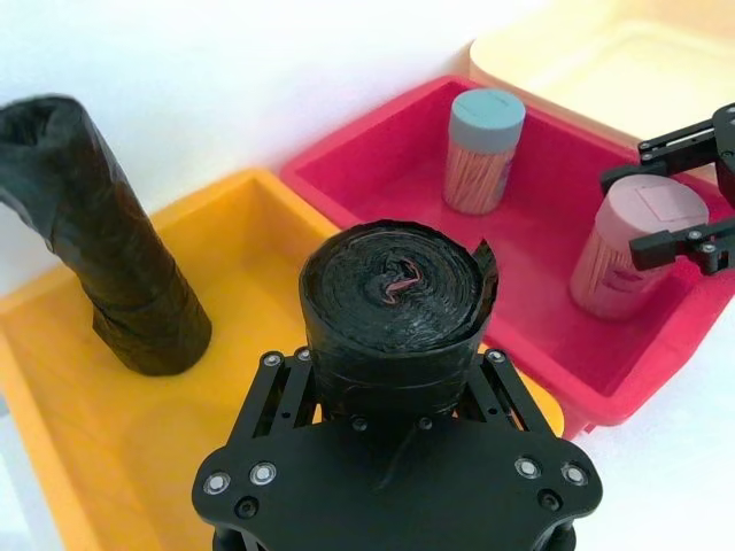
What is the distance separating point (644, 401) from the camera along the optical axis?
18.9 centimetres

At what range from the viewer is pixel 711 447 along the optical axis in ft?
0.842

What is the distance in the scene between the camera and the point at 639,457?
0.251m

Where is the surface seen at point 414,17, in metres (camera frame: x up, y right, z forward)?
(0.192, 0.035, 0.332)

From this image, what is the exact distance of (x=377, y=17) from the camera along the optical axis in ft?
1.010

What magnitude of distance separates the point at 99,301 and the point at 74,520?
0.102 m

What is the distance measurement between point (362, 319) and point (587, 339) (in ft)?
0.760

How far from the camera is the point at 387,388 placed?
4.20 inches

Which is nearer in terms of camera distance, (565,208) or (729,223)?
(729,223)

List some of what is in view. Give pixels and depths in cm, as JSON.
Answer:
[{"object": "garbage bag", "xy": [396, 287], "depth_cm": 10.9}]

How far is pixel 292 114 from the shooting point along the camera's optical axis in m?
0.298

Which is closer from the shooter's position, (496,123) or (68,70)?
(68,70)

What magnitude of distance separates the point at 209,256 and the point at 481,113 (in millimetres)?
206

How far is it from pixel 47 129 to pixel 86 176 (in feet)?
0.070

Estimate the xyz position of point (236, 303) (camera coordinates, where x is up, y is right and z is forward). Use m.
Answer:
(-0.018, -0.089, 0.308)

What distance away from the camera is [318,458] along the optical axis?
0.107 metres

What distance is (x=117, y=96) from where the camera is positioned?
8.53 inches

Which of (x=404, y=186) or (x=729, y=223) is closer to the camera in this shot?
(x=729, y=223)
